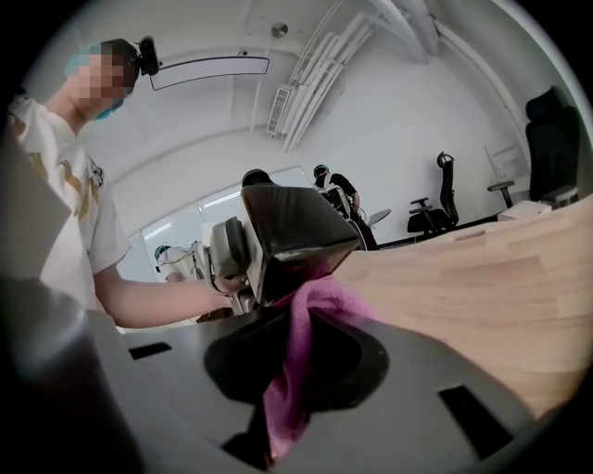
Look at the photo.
Now determine: the spot at (307, 143) or the spot at (341, 165), which is farther from the camera?
the spot at (307, 143)

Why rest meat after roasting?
Resting lets the meat hold on to more of its juices when it is cut.

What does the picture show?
A fisheye view of a gripper at a purple cloth and a dark, glossy object, with a person in a white shirt on the left and a wooden table and office chairs on the right.

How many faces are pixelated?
One face is pixelated.

closer to camera: the point at pixel (291, 235) or the spot at (202, 120)?
the point at pixel (291, 235)

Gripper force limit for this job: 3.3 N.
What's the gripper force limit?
3.3 N

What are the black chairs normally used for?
They are normally used for sitting at a desk or table.

